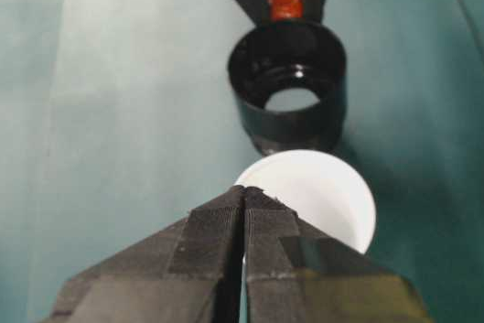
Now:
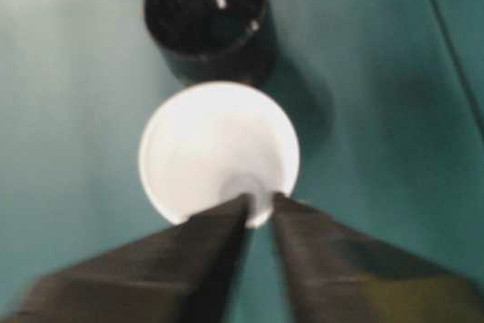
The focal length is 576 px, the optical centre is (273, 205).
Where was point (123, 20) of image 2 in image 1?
[207, 86]
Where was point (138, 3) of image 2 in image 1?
[223, 72]
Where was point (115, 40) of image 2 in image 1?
[198, 102]
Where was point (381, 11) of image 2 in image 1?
[448, 94]
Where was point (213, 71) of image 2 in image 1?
[289, 125]
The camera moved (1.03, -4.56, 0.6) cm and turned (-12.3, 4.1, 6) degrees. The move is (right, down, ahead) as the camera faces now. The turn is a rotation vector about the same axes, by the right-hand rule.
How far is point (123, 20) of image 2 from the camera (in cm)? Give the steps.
Same point in image 1: (207, 86)
Lens distortion: small
Corrected for the turn = (207, 86) rotated by (12.3, -4.1, -6) degrees = (139, -43)
Disparity in y = -43 - 20 = -63 px
Pixels from centre = -43 - 205 = -248 px
Depth = (focal length × move down - pixels from centre × move ahead) / disparity = (576 × (-4.56) - (-248) × 0.6) / (-63) = (-2626.56 - (-148.8)) / (-63) = -2477.76 / (-63) = 39.3 cm
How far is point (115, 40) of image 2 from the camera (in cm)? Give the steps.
Same point in image 1: (198, 102)
Lens distortion: small
Corrected for the turn = (198, 102) rotated by (12.3, -4.1, -6) degrees = (131, -23)
Disparity in y = -23 - 40 = -63 px
Pixels from centre = -23 - 205 = -228 px
Depth = (focal length × move down - pixels from centre × move ahead) / disparity = (576 × (-4.56) - (-228) × 0.6) / (-63) = (-2626.56 - (-136.8)) / (-63) = -2489.76 / (-63) = 39.5 cm
